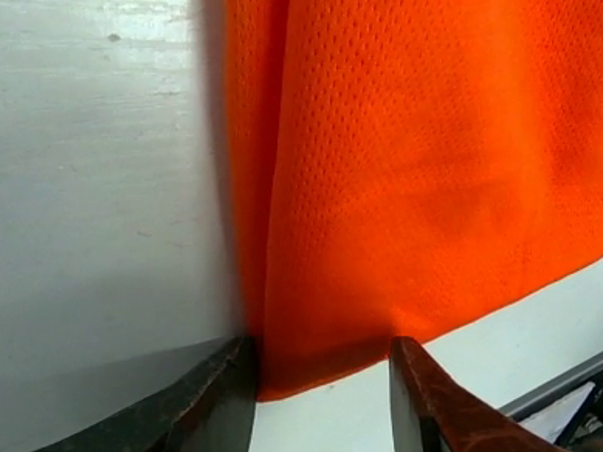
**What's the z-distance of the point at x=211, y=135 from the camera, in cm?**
It's roughly 11.5 cm from the lens.

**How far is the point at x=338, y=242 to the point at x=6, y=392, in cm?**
Around 7.2 cm, point to point.

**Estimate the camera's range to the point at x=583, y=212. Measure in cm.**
The camera is 18.2 cm from the point at x=583, y=212.

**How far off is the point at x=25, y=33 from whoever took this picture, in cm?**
9.0 cm or so.

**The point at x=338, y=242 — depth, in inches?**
I'd say 5.1 in.

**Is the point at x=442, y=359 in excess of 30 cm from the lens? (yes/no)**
No

